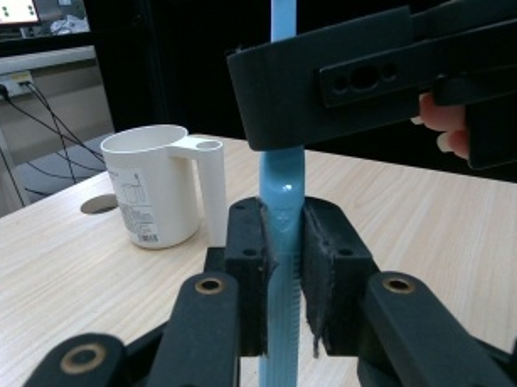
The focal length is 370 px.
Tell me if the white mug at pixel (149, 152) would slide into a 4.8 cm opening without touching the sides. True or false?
False.
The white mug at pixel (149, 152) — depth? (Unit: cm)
~29.0 cm.
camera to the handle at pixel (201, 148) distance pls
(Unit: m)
~0.287 m.
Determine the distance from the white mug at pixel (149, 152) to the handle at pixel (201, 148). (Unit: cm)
~4.2 cm.
